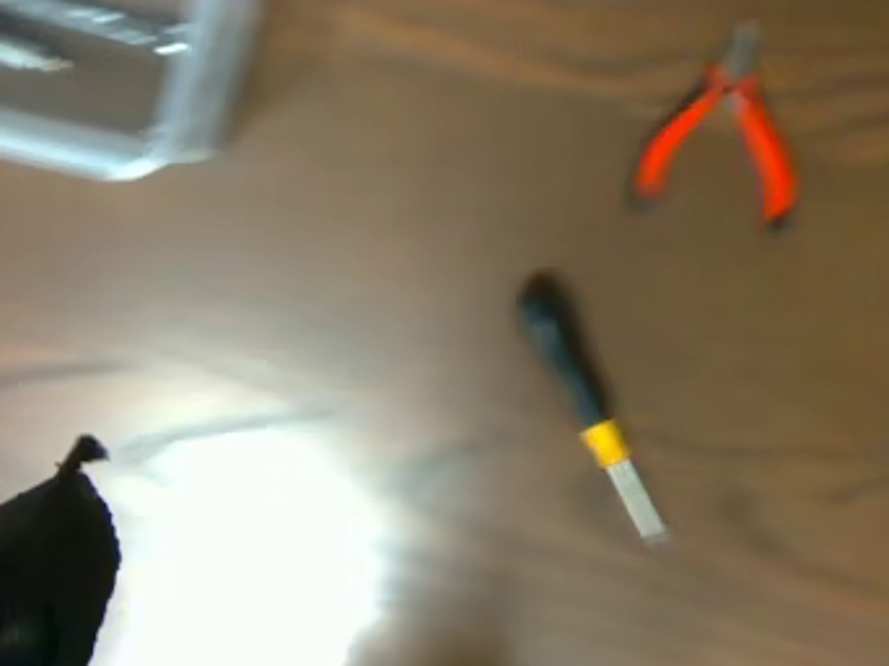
Horizontally, the yellow-and-black screwdriver at (548, 312) is offset from the gripper to the right.
The axial distance from the jaws to the yellow-and-black screwdriver at (548, 312) is 30.0 centimetres.
